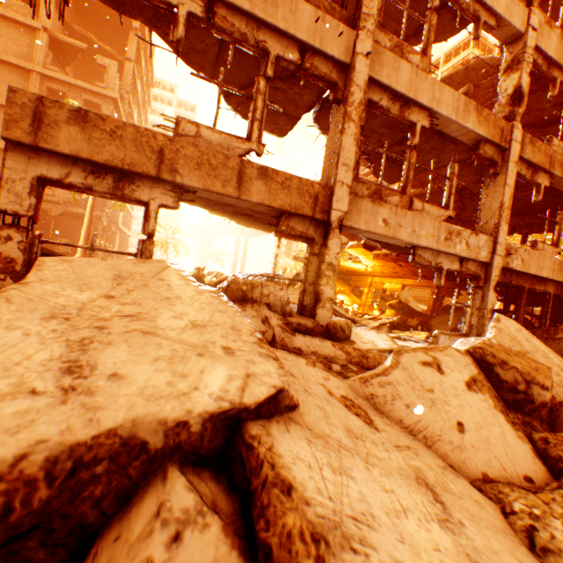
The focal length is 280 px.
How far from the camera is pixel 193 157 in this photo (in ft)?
14.4

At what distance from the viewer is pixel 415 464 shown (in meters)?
2.62

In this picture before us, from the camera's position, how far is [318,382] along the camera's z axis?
3.23 metres

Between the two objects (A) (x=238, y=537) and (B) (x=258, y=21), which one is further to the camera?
(B) (x=258, y=21)

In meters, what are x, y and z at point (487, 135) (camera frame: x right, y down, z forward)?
(5.14, -3.65, 7.02)

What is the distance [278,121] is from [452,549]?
8.99 metres

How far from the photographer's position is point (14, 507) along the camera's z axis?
3.80 ft

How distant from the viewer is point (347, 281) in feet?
69.9

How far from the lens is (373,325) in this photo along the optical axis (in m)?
10.9

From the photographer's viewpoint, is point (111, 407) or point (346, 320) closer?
point (111, 407)

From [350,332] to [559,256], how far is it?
30298 millimetres

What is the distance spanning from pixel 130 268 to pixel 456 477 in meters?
4.16

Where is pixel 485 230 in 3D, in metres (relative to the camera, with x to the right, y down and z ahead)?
(5.47, -1.36, 7.56)

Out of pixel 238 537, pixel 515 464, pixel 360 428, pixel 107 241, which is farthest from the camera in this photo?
pixel 107 241

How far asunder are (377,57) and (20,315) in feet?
23.1

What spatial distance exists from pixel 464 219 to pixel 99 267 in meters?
15.3

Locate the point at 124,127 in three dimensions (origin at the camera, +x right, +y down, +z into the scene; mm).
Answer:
(-2242, -2192, 4020)

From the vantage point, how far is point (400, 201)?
20.4ft

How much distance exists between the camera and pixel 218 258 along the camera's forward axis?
69.5m

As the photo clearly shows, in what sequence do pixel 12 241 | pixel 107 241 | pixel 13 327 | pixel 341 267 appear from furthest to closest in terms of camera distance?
1. pixel 107 241
2. pixel 341 267
3. pixel 12 241
4. pixel 13 327

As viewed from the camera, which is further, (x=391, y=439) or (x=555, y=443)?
(x=555, y=443)

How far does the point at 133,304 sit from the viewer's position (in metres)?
2.60

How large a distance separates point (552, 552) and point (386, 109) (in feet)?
22.5
